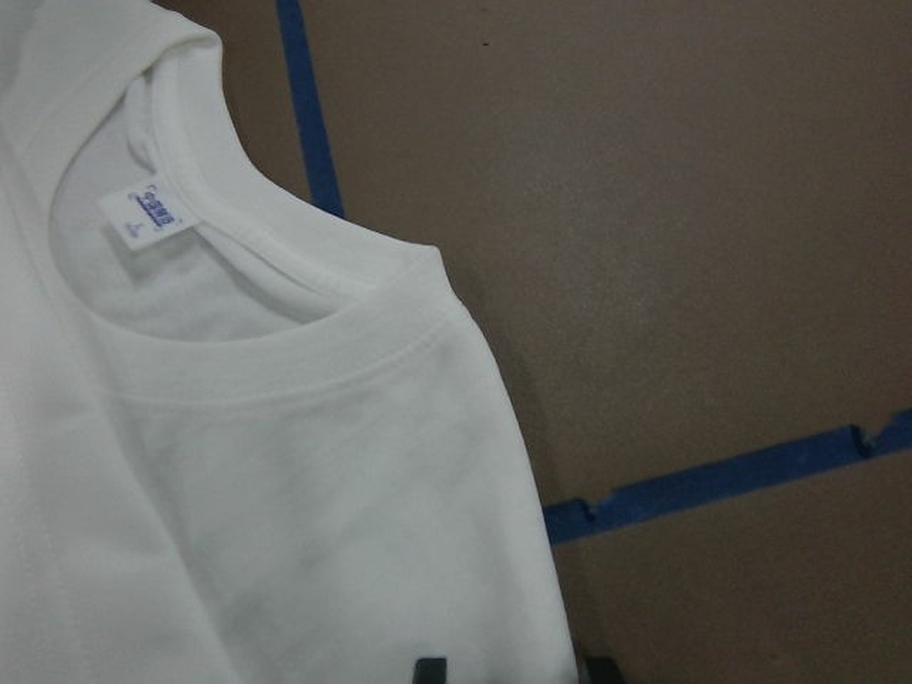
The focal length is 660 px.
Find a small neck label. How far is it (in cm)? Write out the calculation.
Position in the image: (144, 213)
Opposite edges: (114, 226), (177, 198)
Size in the image = √((177 − 114)² + (226 − 198)²) = 69 px
Physical size ≈ 2.3 cm
Depth = focal length × physical size ÷ size in the image = 660 × 2.3 ÷ 69 = 22.0 cm
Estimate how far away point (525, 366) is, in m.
0.194
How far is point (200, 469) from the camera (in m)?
0.183
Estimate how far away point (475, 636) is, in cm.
15.7
